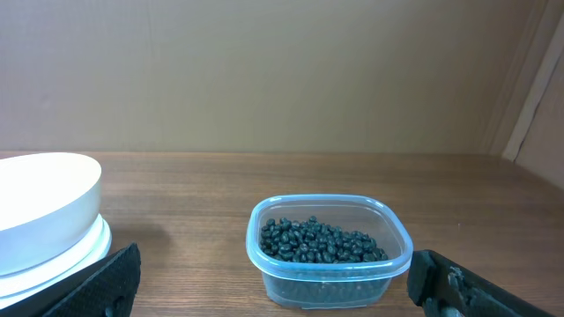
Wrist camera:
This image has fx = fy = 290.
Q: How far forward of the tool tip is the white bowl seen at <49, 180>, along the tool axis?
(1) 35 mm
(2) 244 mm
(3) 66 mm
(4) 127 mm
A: (2)
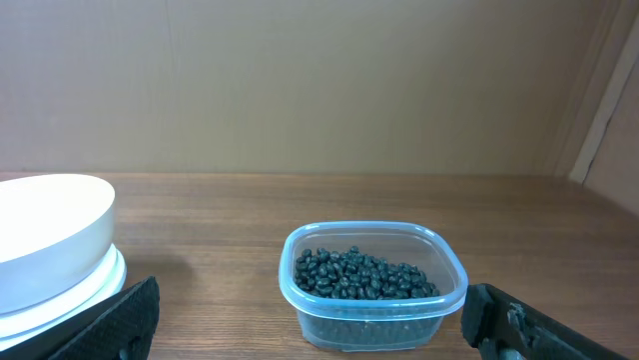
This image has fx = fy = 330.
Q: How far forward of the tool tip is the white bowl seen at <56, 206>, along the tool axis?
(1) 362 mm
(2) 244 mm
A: (2)
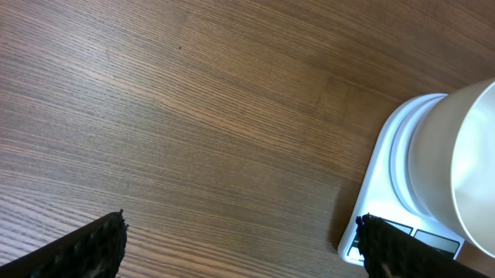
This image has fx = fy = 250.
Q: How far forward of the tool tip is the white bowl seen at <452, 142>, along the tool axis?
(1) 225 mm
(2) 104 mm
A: (2)
